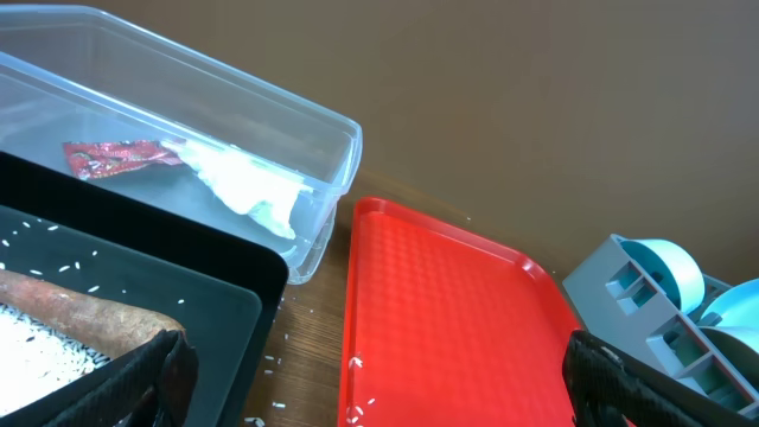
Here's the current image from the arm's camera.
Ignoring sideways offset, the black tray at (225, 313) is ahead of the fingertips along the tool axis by 0.153 m.
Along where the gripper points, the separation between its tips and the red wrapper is 0.259 m.
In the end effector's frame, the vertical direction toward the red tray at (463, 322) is down.
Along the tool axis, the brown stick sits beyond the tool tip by 0.097 m.
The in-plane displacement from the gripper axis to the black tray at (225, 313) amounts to 0.115 m to the left and 0.120 m down.
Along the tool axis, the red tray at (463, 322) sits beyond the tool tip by 0.237 m.
